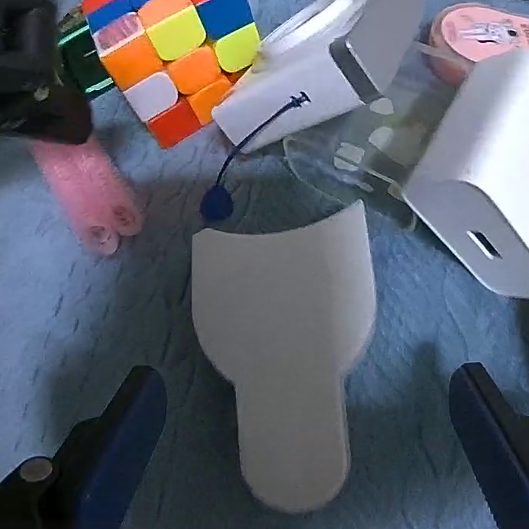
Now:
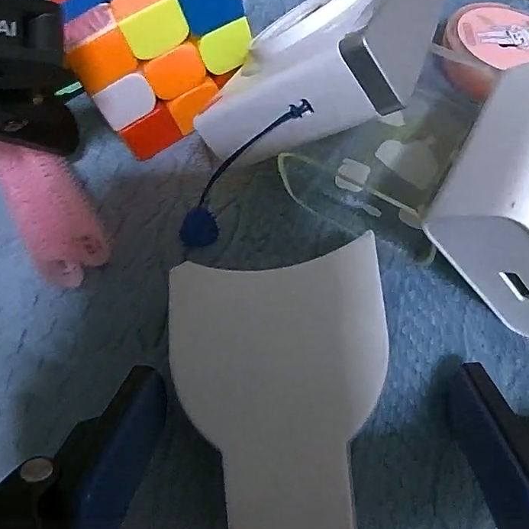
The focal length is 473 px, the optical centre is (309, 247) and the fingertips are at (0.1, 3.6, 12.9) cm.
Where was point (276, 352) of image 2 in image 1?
[282, 302]
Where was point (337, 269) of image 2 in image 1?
[331, 232]
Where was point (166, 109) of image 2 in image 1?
[186, 102]
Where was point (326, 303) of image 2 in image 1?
[322, 260]
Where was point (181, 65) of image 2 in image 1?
[199, 64]
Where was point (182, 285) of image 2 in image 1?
[202, 248]
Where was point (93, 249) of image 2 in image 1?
[127, 221]
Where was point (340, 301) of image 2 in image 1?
[334, 258]
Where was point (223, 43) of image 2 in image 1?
[235, 45]
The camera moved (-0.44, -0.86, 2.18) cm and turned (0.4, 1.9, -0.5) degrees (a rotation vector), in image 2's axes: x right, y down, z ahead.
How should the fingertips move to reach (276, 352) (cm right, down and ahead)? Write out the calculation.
Same point in image 1: (282, 302)
Lens distortion: small
Without the rotation = (282, 302) rotated by (-0.4, -1.9, 0.5) degrees = (266, 305)
Disparity in y = 305 - 352 = -47 px
Pixels from centre = 305 - 247 = 58 px
Depth = (focal length * move down - pixels from centre * move ahead) / disparity = (473 * (-0.86) - 58 * 2.18) / (-47) = (-406.78 - 126.44) / (-47) = -533.22 / (-47) = 11.3 cm
Right of the camera = (x - centre x) * depth / focal length = (276 - 309) * 11.3 / 473 = -0.8 cm
Down from the camera = (y - centre y) * depth / focal length = (352 - 247) * 11.3 / 473 = 2.5 cm
From the fingertips = (right, down, depth) - fingertips = (-0.8, 2.5, 11.3) - (0.1, 3.6, 12.9) = (-0.9, -1.1, -1.6) cm
Would closing now pinch that exact spot? maybe
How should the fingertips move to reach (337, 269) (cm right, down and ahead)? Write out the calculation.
Same point in image 1: (331, 232)
Lens distortion: small
Without the rotation = (331, 232) rotated by (-0.4, -1.9, 0.5) degrees = (315, 235)
Disparity in y = 235 - 269 = -34 px
Pixels from centre = 235 - 247 = -12 px
Depth = (focal length * move down - pixels from centre * move ahead) / disparity = (473 * (-0.86) - (-12) * 2.18) / (-34) = (-406.78 - (-26.16)) / (-34) = -380.62 / (-34) = 11.2 cm
Right of the camera = (x - centre x) * depth / focal length = (337 - 309) * 11.2 / 473 = 0.7 cm
Down from the camera = (y - centre y) * depth / focal length = (269 - 247) * 11.2 / 473 = 0.5 cm
From the fingertips = (right, down, depth) - fingertips = (0.7, 0.5, 11.2) - (0.1, 3.6, 12.9) = (0.6, -3.1, -1.7) cm
Would closing now pinch that exact spot? no
